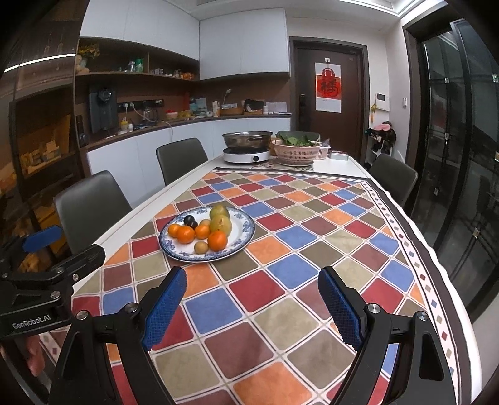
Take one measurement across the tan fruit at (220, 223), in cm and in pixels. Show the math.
Real span ≈ 4.6 cm
Opposite edges: (211, 221), (232, 227)
Span in pixels = √((232 − 211)² + (227 − 221)²) = 22 px
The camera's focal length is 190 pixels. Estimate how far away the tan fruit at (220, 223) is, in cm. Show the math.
Depth = focal length × real span ÷ span in pixels = 190 × 4.6 ÷ 22 = 39.7 cm
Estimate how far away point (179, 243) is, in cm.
39.3
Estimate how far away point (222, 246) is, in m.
0.36
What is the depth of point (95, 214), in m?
0.68
